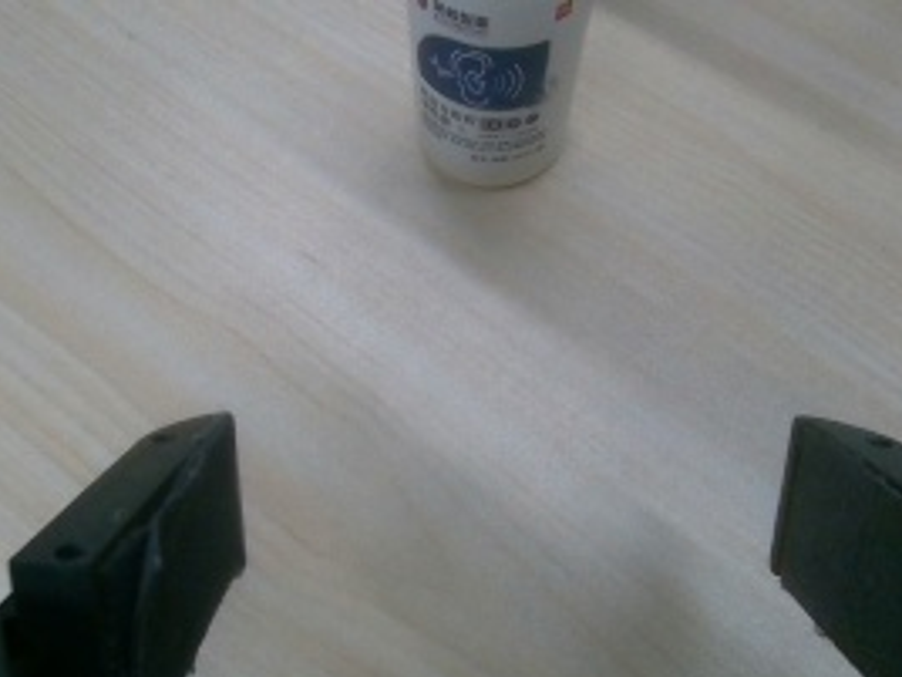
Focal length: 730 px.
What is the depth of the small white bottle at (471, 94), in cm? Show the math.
Actual size ~ 2.7 cm
Endpoints: (415, 94), (570, 94)
Size in pixels = 570 - 415 = 155 px
Depth = focal length * actual size / size in pixels = 730 * 2.7 / 155 = 12.7 cm
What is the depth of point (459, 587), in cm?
12.4
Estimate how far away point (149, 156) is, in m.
0.152
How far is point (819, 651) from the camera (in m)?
0.120
